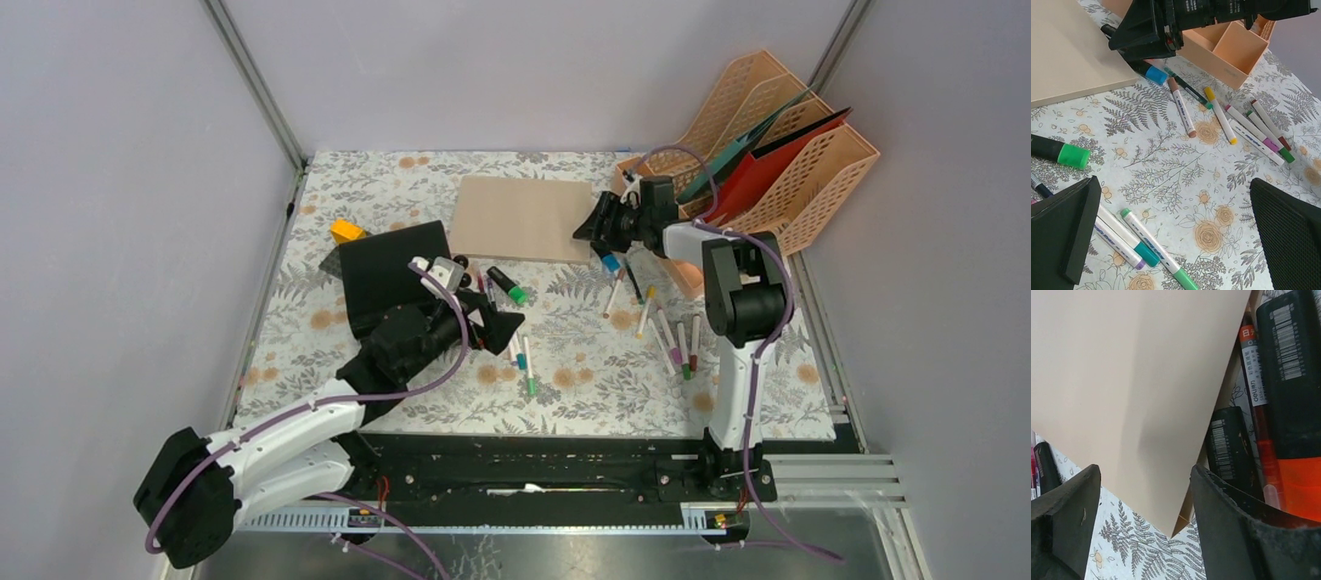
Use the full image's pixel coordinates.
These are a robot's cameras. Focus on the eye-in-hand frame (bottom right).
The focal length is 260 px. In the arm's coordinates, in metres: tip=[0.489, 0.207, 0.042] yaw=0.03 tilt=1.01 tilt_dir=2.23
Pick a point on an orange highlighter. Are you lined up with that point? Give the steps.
Orange highlighter: pixel (1305, 411)
Spot straight below the gripper: (1170, 463)
Gap right in the picture ~ 0.073 m
Gap up in the picture ~ 0.033 m
Picture right, in the arm's axes = (cos(yaw), sin(yaw)) = (cos(0.03), sin(0.03)) = (1.000, 0.030)
Picture up, in the arm's axes = (-sin(yaw), cos(yaw)) = (-0.030, 1.000)
Move = gap right * picture right + gap up * picture up = 0.073 * (1.000, 0.030) + 0.033 * (-0.030, 1.000) = (0.072, 0.035) m
New position = tip + move = (0.489, 0.207) + (0.072, 0.035) = (0.561, 0.242) m
Distance to move = sqrt(0.072**2 + 0.035**2) = 0.080 m
Lined up (within 0.02 m)? 0.080 >= 0.02, so no
